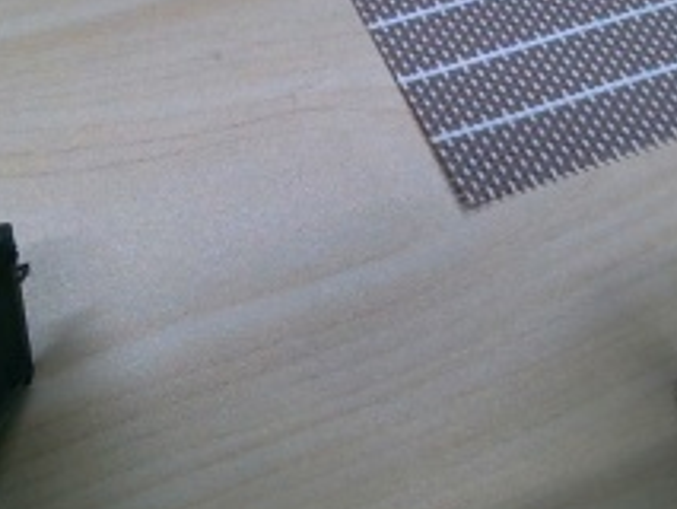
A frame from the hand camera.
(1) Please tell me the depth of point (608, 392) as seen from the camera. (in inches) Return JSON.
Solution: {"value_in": 3.8}
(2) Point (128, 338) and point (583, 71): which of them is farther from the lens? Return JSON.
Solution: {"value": "point (583, 71)"}
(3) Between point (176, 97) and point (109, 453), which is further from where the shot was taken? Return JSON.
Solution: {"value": "point (176, 97)"}
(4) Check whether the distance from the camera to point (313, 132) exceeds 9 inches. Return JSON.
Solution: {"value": false}
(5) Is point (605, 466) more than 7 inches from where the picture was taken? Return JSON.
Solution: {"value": false}
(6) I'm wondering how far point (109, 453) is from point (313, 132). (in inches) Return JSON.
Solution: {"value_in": 2.2}
